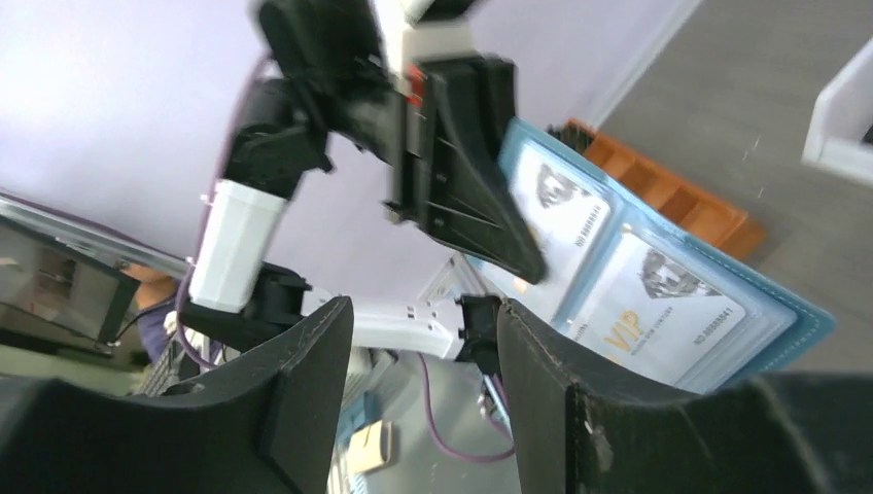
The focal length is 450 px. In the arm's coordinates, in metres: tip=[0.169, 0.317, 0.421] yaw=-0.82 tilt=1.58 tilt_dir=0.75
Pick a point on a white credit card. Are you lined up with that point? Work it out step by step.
White credit card: at (653, 319)
Spot straight below the gripper: (827, 489)
Error right in the image ≈ 0.032 m (measured parallel to the ground, though from here the point appears left of the landing spot)
Error up in the image ≈ 0.022 m
Image right, in the arm's axes = (cos(yaw), sin(yaw)) = (cos(-0.82), sin(-0.82)) = (0.682, -0.731)
Image up, in the arm's axes = (-sin(yaw), cos(yaw)) = (0.731, 0.682)
Move = error right * image right + error up * image up = 0.032 * (0.682, -0.731) + 0.022 * (0.731, 0.682) = (0.038, -0.008) m
Goal = tip + move = (0.169, 0.317) + (0.038, -0.008) = (0.207, 0.309) m
Distance to move = sqrt(0.038^2 + (-0.008)^2) = 0.039 m
Lined up (within 0.02 m)? 0.039 >= 0.02, so no
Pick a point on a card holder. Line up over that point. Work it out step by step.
Card holder: at (753, 324)
Spot straight below the gripper: (827, 489)
Error right in the image ≈ 0.066 m (measured parallel to the ground, though from here the point appears left of the landing spot)
Error up in the image ≈ 0.003 m
Image right, in the arm's axes = (cos(yaw), sin(yaw)) = (cos(-0.82), sin(-0.82)) = (0.682, -0.731)
Image up, in the arm's axes = (-sin(yaw), cos(yaw)) = (0.731, 0.682)
Move = error right * image right + error up * image up = 0.066 * (0.682, -0.731) + 0.003 * (0.731, 0.682) = (0.047, -0.046) m
Goal = tip + move = (0.169, 0.317) + (0.047, -0.046) = (0.216, 0.271) m
Distance to move = sqrt(0.047^2 + (-0.046)^2) = 0.066 m
Lined up before the move (within 0.02 m)? 0.066 >= 0.02, so no
